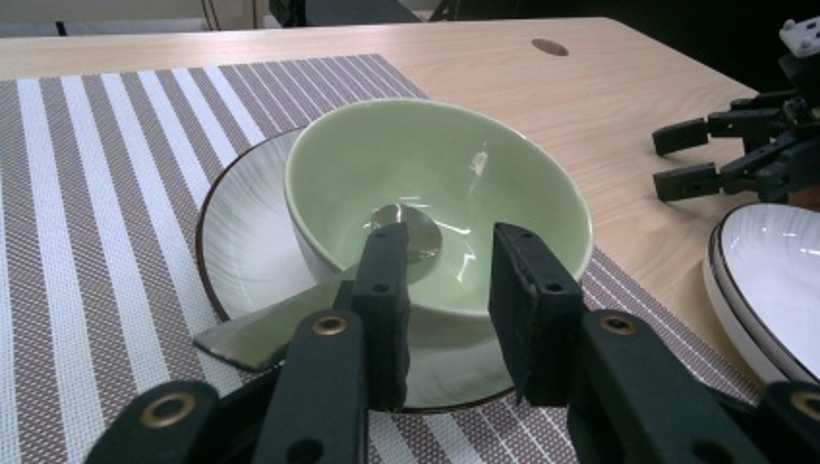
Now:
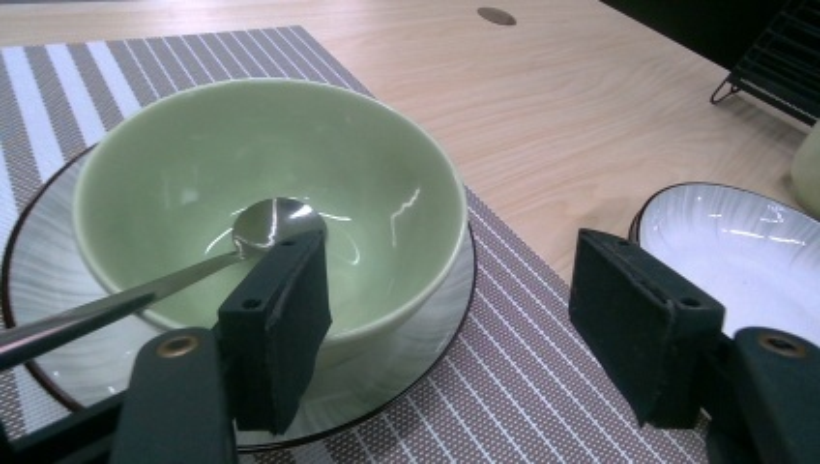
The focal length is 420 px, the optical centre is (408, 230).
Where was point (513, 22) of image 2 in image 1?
[565, 53]
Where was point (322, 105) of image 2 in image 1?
[444, 123]
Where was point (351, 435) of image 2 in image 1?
[476, 414]
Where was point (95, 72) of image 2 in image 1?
[214, 92]
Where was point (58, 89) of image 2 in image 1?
[187, 107]
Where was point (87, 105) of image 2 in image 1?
[212, 120]
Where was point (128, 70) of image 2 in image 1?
[240, 91]
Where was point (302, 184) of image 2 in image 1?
[418, 192]
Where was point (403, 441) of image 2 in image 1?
[522, 422]
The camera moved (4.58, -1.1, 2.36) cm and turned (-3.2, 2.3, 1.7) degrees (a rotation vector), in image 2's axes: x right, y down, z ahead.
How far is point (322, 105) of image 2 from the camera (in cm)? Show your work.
Match in image 1: (444, 123)
Lens distortion: small
Corrected for the turn = (444, 123) rotated by (3.2, -2.3, -1.7) degrees = (424, 97)
Parallax in x = 424 − 322 = 102 px
Pixels from centre = 424 − 408 = 16 px
Depth = (focal length × move right − pixels from centre × move ahead) / parallax = (420 × 4.58 − 16 × 2.36) / 102 = (1923.6 − 37.76) / 102 = 1885.84 / 102 = 18.5 cm
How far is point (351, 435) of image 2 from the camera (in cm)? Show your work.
Match in image 1: (476, 414)
Lens distortion: small
Corrected for the turn = (476, 414) rotated by (3.2, -2.3, -1.7) degrees = (462, 384)
Parallax in x = 462 − 351 = 111 px
Pixels from centre = 462 − 408 = 54 px
Depth = (focal length × move right − pixels from centre × move ahead) / parallax = (420 × 4.58 − 54 × 2.36) / 111 = (1923.6 − 127.44) / 111 = 1796.16 / 111 = 16.2 cm
